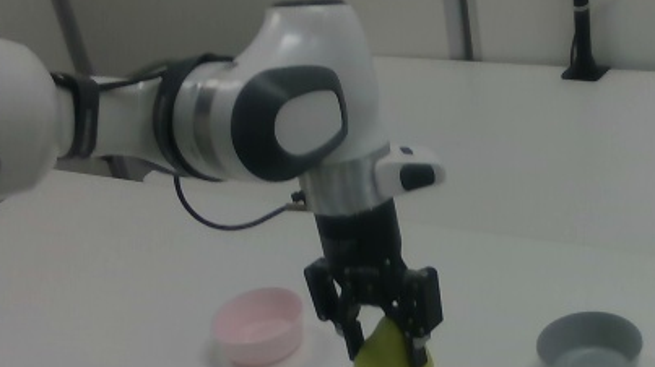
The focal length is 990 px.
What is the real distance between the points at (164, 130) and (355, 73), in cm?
16.3
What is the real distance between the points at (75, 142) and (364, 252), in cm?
26.3
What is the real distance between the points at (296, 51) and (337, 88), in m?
0.044
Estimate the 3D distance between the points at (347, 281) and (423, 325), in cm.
8.4
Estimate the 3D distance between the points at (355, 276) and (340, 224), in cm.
7.2
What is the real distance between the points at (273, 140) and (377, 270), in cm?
19.6
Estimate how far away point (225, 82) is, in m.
0.767
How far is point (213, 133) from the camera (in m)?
0.766
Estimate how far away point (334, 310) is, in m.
0.981
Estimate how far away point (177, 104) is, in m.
0.791
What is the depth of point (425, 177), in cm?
88.4
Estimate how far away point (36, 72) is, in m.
0.616
